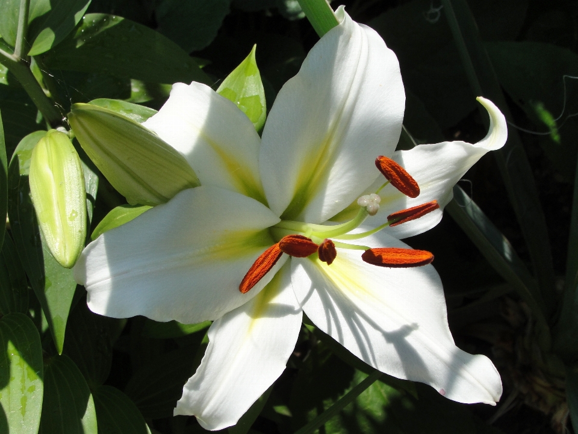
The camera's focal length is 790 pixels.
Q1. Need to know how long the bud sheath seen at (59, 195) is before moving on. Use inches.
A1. Looks like 2.6 inches.

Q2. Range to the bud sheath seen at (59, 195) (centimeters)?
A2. Depth: 37.6 centimeters.

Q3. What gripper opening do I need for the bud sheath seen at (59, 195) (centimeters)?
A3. 2.5 centimeters, roughly.

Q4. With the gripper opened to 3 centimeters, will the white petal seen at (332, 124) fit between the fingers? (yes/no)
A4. no

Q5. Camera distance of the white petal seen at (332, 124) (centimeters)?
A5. Estimated at 38.6 centimeters.

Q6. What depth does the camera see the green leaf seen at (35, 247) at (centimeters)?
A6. About 40.2 centimeters from the camera.

